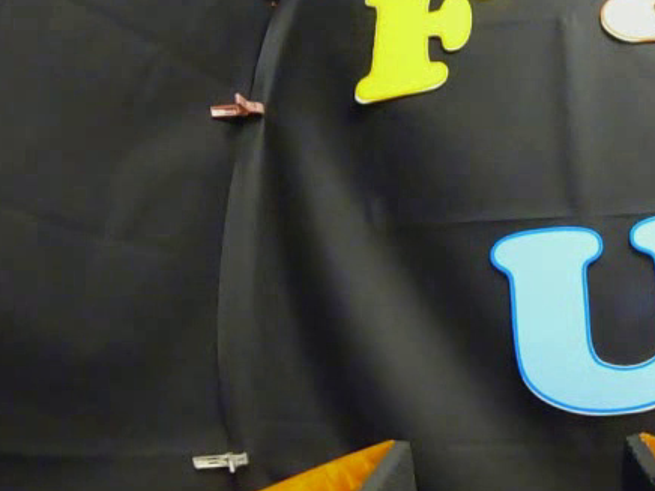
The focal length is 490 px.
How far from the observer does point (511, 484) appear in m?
0.568

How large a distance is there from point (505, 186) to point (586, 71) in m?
0.254

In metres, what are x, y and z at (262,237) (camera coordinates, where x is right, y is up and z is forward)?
(-0.124, 0.014, 0.895)

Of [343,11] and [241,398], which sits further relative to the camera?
[343,11]

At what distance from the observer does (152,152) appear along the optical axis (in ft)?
2.665

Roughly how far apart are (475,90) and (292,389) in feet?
2.133

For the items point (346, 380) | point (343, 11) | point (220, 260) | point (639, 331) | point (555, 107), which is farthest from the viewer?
point (343, 11)

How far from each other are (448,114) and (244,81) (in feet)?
1.626

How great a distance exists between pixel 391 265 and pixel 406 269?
0.084ft

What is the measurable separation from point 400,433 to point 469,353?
179 millimetres

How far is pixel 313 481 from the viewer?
0.122 m

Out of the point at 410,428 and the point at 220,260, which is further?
the point at 220,260

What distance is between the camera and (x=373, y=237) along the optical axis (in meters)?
0.776

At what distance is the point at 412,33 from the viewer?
0.835 m

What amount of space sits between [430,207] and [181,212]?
443 millimetres

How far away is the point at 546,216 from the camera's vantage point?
2.061 ft

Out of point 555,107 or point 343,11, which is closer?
point 555,107

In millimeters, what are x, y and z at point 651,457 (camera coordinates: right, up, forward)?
(82, -71, 99)

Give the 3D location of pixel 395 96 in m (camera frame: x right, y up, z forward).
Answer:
(0.110, 0.301, 0.820)

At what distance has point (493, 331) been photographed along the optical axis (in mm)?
639

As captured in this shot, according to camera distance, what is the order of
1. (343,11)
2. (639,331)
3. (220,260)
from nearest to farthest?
(639,331) → (220,260) → (343,11)

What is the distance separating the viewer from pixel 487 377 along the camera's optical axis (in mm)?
628

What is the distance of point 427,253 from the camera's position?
0.726 meters
